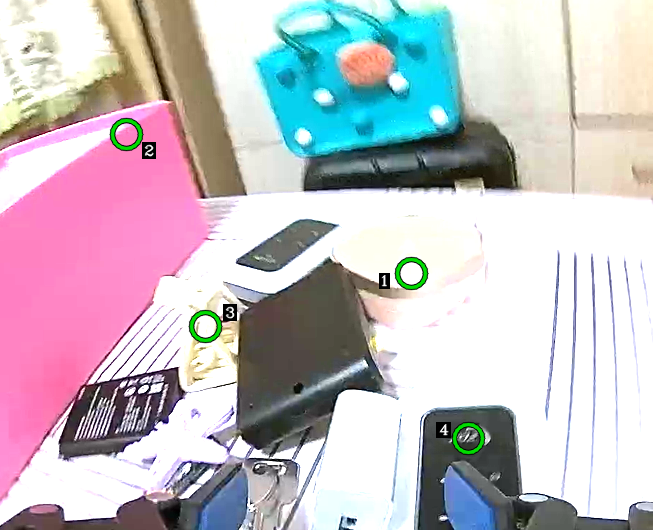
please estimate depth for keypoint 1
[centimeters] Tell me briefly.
Keypoint 1 has a depth from the camera of 26.3 cm.

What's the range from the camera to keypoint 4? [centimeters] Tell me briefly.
Seen from the camera, keypoint 4 lies at a depth of 18.9 cm.

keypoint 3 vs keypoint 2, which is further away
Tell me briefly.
As for keypoint 3 and keypoint 2, the farther away is keypoint 2.

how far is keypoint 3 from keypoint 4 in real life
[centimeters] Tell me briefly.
The actual distance between keypoint 4 and keypoint 3 is close to 13.8 cm.

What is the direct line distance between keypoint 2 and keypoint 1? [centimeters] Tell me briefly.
A string stretched from keypoint 2 to keypoint 1 would measure 19.7 cm.

